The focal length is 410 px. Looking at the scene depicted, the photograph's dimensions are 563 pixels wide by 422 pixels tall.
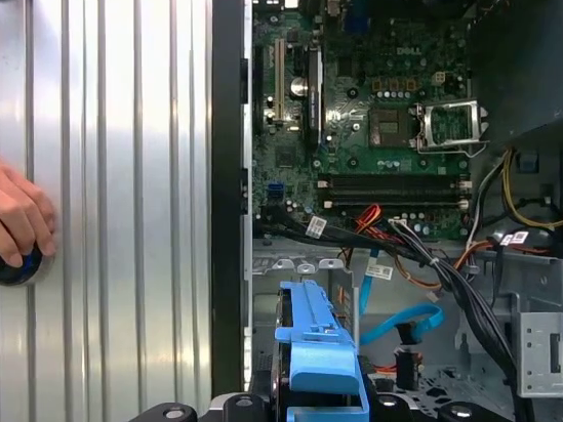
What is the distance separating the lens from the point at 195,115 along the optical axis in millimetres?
453

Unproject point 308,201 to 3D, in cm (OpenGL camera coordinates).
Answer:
(2.8, 1.0, -43.0)

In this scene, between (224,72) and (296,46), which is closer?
(224,72)

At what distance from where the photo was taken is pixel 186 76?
452 mm

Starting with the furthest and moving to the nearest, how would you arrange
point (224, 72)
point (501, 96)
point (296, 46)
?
1. point (296, 46)
2. point (501, 96)
3. point (224, 72)

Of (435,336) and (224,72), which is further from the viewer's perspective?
(435,336)

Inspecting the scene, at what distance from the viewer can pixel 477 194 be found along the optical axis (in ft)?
1.422

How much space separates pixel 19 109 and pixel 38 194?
103 millimetres

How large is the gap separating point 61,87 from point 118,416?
0.367 meters

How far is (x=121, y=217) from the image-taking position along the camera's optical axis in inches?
17.50

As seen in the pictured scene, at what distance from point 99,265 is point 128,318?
0.065 meters

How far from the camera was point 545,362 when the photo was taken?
11.18 inches

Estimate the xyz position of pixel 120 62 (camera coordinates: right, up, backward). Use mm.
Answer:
(-178, 163, -450)

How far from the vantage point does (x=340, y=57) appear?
0.438m

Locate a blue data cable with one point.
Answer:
(398, 322)

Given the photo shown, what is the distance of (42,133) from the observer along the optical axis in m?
0.445

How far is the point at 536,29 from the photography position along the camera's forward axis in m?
0.336

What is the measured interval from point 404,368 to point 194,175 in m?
0.292
